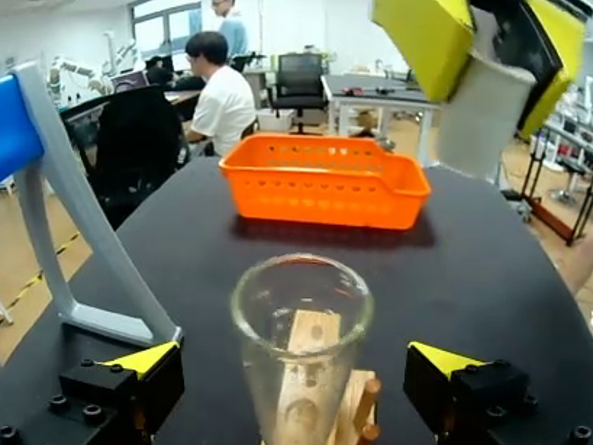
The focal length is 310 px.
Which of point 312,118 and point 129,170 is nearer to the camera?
point 129,170

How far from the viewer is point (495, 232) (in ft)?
1.38

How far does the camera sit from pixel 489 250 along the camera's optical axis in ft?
1.26

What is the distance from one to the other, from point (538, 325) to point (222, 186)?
0.55 m

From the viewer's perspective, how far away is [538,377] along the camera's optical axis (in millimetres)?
204

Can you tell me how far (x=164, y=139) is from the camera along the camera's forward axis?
3.256ft

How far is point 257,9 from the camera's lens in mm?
4211

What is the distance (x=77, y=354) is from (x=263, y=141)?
438mm

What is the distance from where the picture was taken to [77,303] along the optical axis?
0.28 metres

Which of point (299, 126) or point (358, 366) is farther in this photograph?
point (299, 126)

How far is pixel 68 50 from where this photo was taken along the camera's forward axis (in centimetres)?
337.9

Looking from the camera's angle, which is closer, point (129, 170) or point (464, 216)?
point (464, 216)

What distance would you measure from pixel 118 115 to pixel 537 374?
1.20 m

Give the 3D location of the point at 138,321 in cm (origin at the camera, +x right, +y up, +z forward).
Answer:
(-16.1, -10.0, 27.3)

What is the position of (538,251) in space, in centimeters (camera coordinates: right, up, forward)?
(38.3, -4.1, 37.4)

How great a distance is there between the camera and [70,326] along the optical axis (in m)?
0.27

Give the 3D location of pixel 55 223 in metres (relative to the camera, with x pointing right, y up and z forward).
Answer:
(-1.980, 0.011, 1.972)

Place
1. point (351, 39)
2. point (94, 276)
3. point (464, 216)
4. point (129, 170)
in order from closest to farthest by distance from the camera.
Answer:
point (94, 276), point (464, 216), point (129, 170), point (351, 39)

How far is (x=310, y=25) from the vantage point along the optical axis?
4.12 m

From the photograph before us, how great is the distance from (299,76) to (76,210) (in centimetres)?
328.4

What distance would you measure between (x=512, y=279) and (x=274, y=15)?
16.838ft

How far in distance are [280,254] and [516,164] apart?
3.77m

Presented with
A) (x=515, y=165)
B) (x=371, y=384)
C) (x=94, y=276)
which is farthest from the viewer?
(x=515, y=165)
